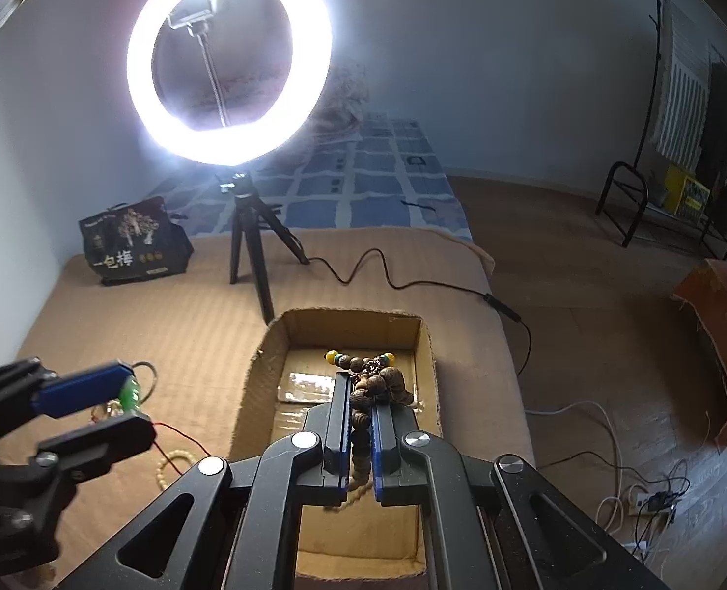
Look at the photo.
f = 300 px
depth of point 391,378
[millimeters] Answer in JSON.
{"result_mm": 105}
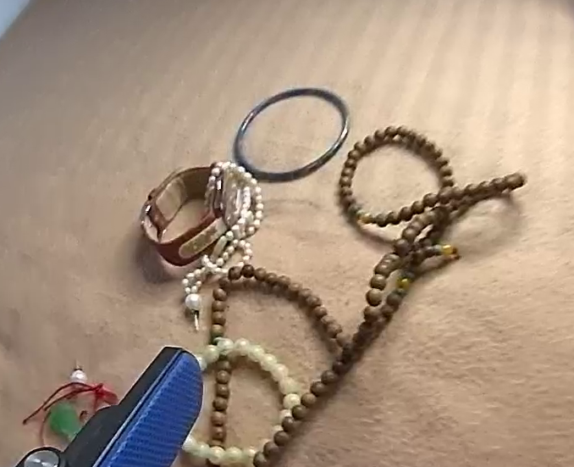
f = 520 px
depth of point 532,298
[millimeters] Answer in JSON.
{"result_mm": 203}
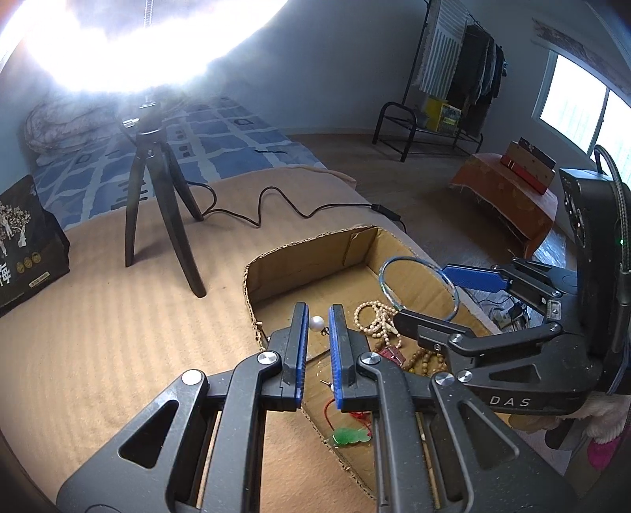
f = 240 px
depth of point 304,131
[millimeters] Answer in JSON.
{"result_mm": 1632}
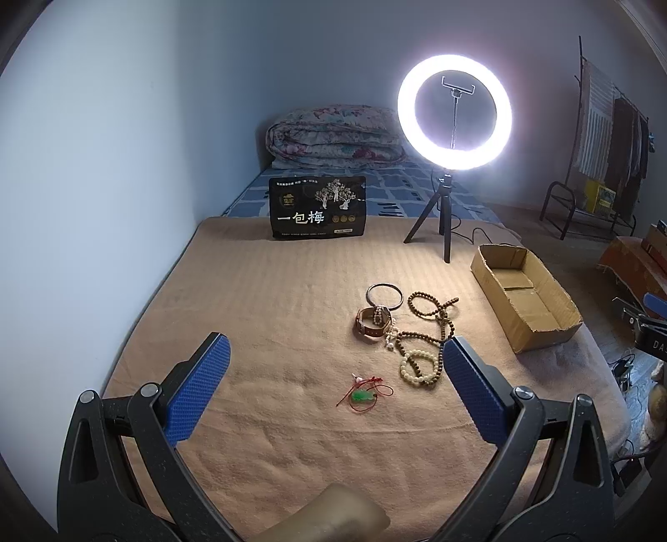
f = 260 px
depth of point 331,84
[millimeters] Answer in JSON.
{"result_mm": 1261}
